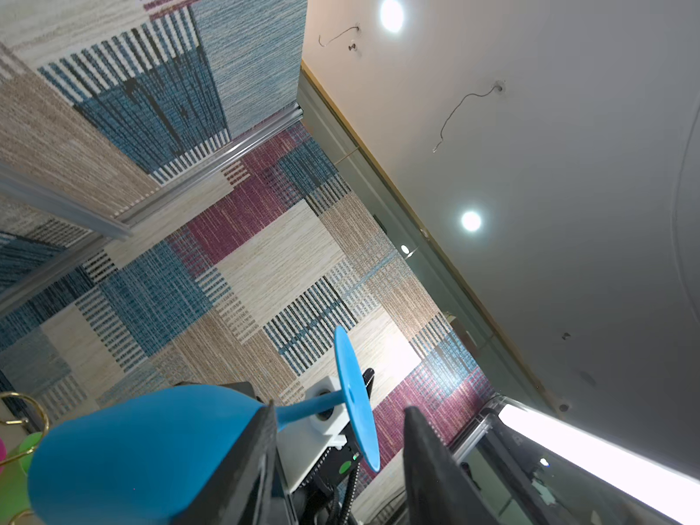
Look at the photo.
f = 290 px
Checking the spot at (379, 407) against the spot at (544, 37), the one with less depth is the spot at (379, 407).
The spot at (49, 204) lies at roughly 49.0 cm from the camera.
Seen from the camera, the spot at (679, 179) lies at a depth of 124.8 cm.
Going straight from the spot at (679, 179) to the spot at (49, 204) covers 204.3 cm.
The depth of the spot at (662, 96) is 113.2 cm.
